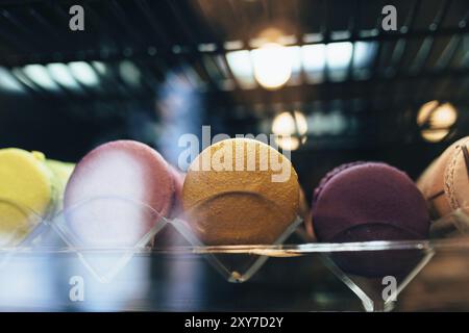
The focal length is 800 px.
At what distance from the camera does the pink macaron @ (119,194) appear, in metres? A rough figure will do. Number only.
0.31
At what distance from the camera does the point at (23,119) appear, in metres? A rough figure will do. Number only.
0.40
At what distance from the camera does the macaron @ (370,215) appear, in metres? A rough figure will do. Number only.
0.30
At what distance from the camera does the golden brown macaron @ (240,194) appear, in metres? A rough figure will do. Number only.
0.30
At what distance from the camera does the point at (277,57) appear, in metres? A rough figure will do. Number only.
0.39
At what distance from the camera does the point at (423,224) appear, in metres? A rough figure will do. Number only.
0.30
